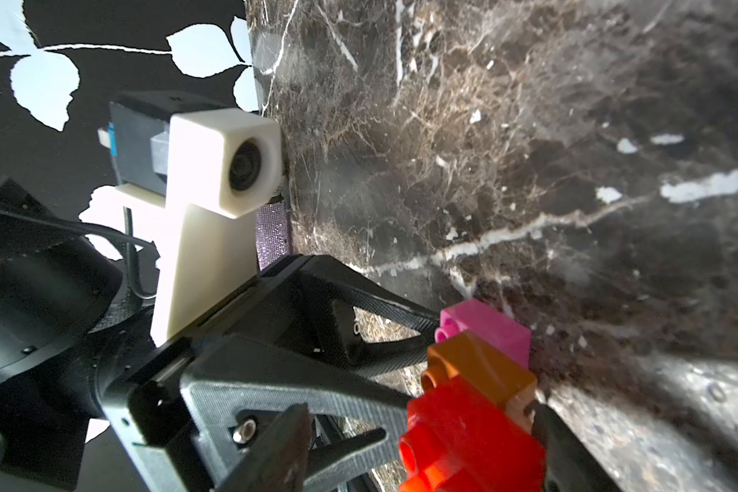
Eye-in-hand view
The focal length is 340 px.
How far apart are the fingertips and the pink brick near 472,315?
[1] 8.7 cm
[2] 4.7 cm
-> 2
